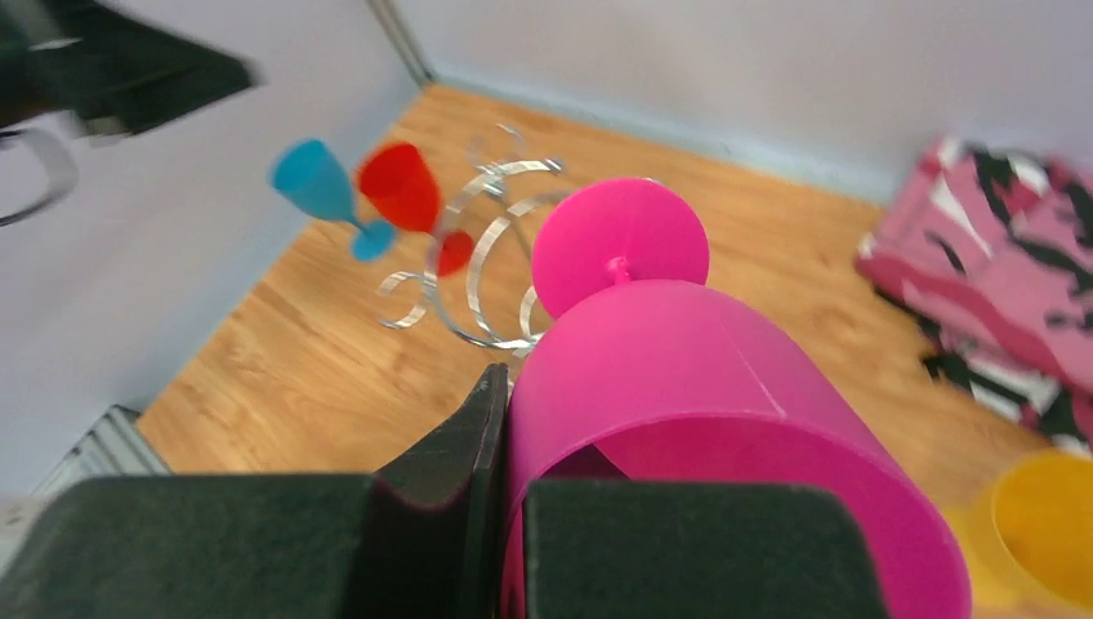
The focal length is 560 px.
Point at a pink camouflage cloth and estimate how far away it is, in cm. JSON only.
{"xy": [977, 252], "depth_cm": 48.0}
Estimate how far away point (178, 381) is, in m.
0.797
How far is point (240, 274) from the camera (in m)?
0.879
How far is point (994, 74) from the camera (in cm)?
46.3
